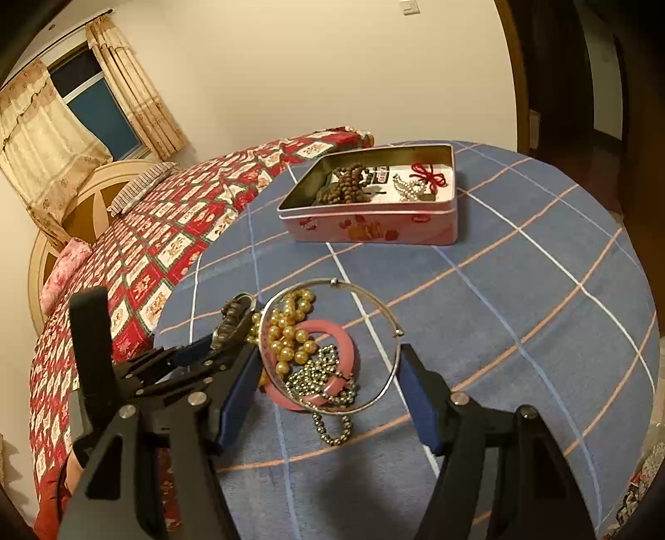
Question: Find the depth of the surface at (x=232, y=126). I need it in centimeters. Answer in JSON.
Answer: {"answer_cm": 188}

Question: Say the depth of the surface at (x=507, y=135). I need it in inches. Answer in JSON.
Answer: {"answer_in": 36}

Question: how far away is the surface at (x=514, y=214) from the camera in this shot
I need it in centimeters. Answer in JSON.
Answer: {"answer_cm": 21}

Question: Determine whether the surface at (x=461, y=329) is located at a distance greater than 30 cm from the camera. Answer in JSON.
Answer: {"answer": false}

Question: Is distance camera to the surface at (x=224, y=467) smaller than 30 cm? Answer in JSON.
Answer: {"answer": true}

